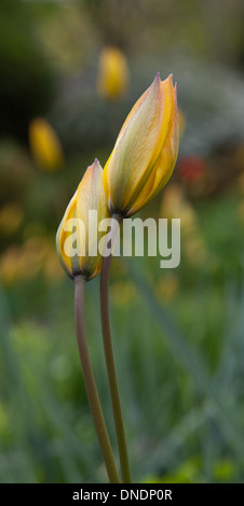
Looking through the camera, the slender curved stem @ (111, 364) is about 35.7cm away.
